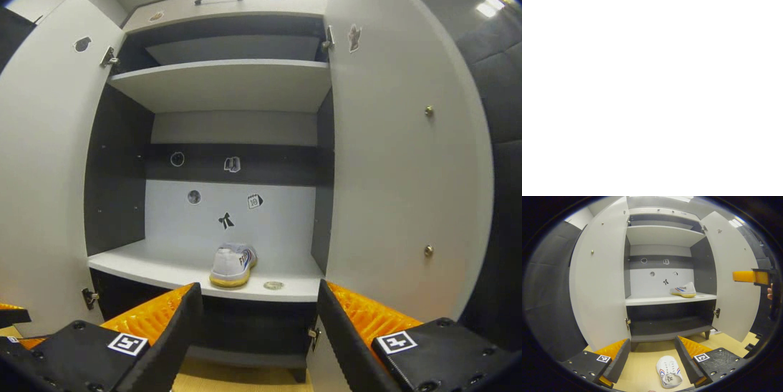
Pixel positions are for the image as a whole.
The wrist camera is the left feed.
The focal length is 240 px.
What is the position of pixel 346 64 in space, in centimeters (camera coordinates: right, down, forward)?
(12.3, -21.0, 25.8)

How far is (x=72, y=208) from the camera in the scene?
321mm

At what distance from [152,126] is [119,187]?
0.23 meters

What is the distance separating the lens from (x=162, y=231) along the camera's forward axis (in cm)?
61.2

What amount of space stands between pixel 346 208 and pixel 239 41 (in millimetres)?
490

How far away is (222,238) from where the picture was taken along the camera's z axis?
24.04 inches

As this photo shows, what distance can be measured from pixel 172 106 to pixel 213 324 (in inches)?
25.58

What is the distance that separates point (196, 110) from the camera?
587 mm

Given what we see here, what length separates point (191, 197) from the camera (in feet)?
2.00

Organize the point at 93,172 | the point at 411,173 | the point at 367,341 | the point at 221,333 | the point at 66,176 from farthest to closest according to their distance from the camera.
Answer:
the point at 221,333
the point at 93,172
the point at 66,176
the point at 411,173
the point at 367,341

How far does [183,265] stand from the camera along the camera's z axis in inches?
17.60

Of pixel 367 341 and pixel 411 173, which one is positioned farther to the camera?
pixel 411 173

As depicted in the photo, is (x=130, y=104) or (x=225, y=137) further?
(x=225, y=137)

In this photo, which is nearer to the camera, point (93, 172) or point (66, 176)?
point (66, 176)

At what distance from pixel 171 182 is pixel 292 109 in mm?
404

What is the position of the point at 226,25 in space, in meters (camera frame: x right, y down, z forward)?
(-0.078, -0.425, 0.366)

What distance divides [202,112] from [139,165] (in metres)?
0.24

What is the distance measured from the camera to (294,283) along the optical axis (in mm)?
395

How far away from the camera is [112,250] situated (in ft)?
1.47

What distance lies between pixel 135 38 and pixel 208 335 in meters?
0.82

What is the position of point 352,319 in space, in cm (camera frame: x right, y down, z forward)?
(4.6, 7.0, 9.3)

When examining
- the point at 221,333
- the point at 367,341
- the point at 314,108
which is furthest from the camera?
the point at 314,108

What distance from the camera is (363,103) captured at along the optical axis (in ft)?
0.74
